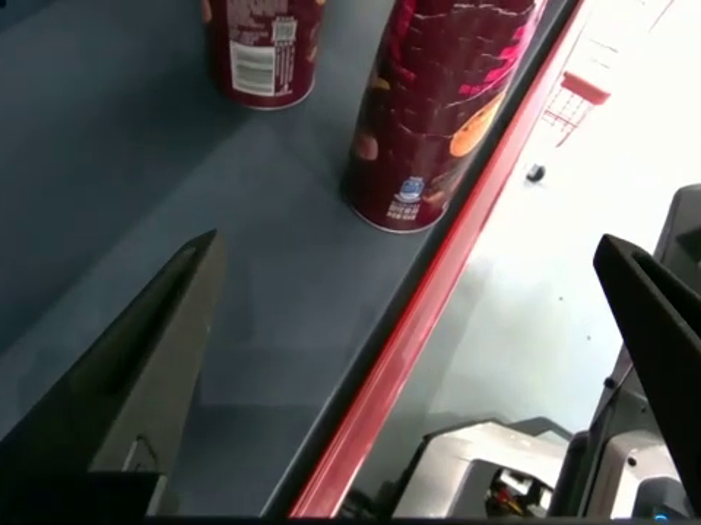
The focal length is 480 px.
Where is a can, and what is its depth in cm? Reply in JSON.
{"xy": [454, 41], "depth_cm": 17.6}
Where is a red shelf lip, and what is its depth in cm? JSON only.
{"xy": [359, 428], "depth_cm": 22.7}
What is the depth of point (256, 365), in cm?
23.0
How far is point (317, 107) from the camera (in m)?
0.309
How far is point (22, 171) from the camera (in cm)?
25.5
